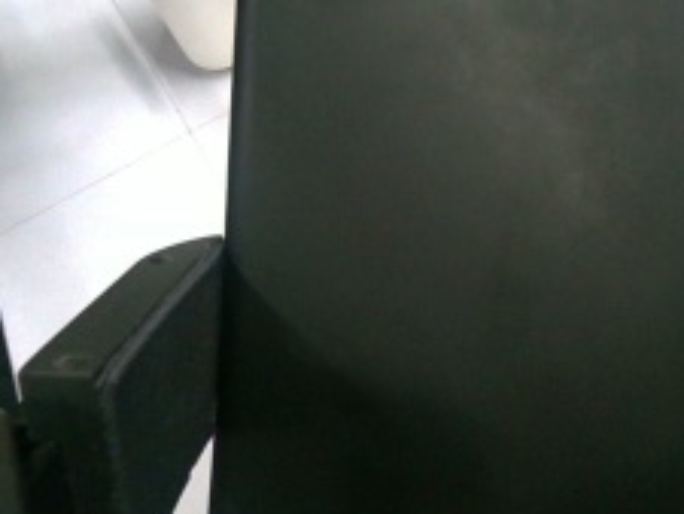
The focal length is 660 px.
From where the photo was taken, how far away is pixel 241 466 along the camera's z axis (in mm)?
83

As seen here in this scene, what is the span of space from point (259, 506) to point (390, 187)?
0.042 m

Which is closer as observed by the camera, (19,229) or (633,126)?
(633,126)

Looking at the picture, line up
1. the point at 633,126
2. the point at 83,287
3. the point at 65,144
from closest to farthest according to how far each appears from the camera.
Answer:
the point at 633,126 < the point at 83,287 < the point at 65,144

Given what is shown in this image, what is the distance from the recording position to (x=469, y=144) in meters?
0.078

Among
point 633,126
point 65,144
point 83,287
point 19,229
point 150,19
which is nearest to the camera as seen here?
point 633,126

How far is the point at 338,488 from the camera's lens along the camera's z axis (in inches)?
3.18

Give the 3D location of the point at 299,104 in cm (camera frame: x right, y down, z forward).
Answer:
(-0.5, -1.9, 8.1)

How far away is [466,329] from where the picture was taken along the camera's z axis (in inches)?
3.09

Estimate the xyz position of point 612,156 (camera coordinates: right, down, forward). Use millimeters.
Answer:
(33, -12, 76)

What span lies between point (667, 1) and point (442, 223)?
0.039m

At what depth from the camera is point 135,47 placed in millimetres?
390

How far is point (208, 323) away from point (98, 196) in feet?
0.885

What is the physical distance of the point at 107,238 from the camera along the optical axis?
0.312 metres

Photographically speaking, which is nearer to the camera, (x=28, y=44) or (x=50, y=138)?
(x=50, y=138)

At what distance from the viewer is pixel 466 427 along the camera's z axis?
7.9 centimetres

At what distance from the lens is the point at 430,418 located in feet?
0.260

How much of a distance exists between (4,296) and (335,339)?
270 mm

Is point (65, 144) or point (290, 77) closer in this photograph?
point (290, 77)

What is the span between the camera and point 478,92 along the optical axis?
0.257 ft

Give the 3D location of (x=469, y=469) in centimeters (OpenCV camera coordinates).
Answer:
(1.5, 2.5, 7.8)

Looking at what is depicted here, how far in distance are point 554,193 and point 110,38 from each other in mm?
380

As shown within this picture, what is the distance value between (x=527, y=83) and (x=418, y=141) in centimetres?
1.5
